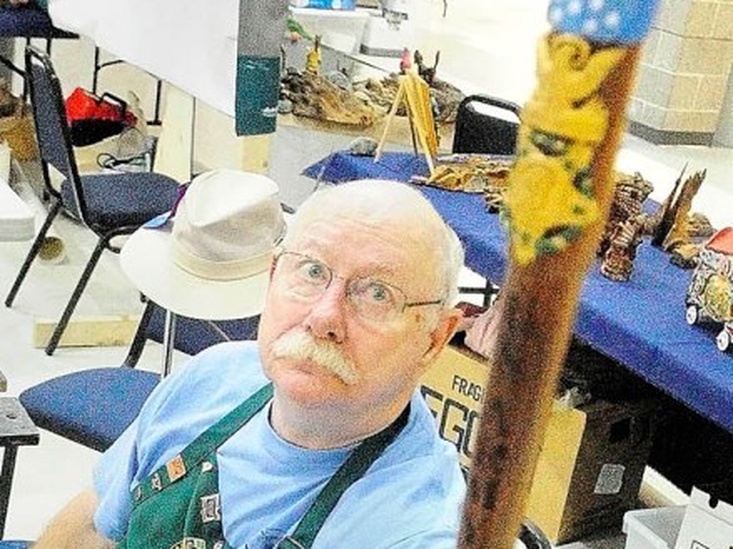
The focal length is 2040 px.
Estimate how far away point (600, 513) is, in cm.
387.8
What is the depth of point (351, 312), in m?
1.76
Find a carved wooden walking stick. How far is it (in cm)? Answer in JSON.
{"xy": [551, 246], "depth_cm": 96.0}
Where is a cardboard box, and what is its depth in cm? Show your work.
Location: (568, 449)
Edge pixels: (424, 377), (636, 493)
Size in the image = √((636 − 424)² + (493 − 377)²) = 242 px
Real size ≈ 45.2 cm
Distance = focal length × real size ÷ size in the image = 2040 × 45.2 ÷ 242 = 381.0 cm
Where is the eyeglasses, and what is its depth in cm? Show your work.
Location: (356, 289)
Edge pixels: (276, 266), (443, 302)
Size in the image = √((443 − 276)² + (302 − 266)²) = 171 px
Real size ≈ 14.8 cm
Distance = focal length × real size ÷ size in the image = 2040 × 14.8 ÷ 171 = 176.6 cm
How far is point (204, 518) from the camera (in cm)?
189.0
